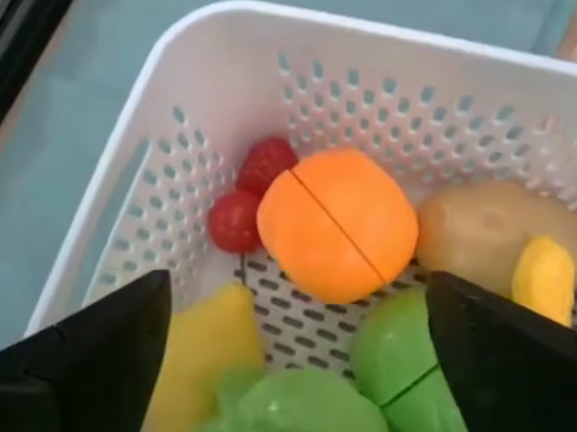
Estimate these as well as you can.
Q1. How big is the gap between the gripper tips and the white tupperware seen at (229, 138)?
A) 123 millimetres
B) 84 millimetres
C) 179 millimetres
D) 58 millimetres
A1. B

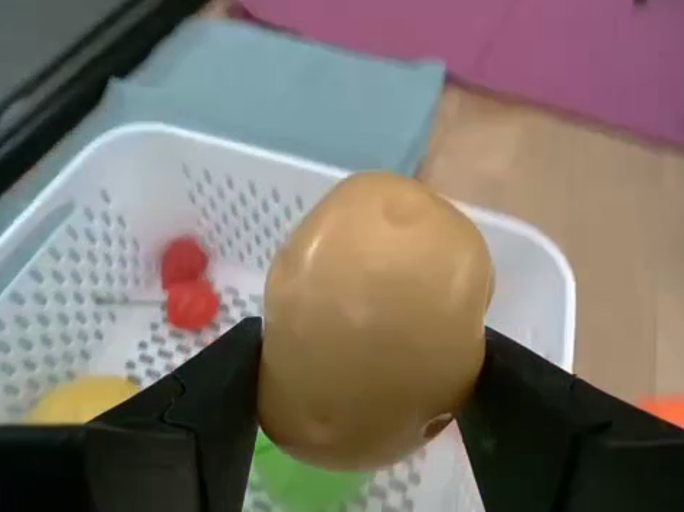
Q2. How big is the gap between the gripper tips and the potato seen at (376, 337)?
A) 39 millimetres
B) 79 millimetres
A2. A

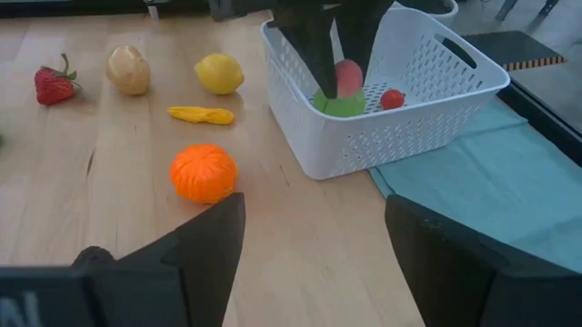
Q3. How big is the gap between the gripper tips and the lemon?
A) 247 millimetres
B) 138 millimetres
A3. A

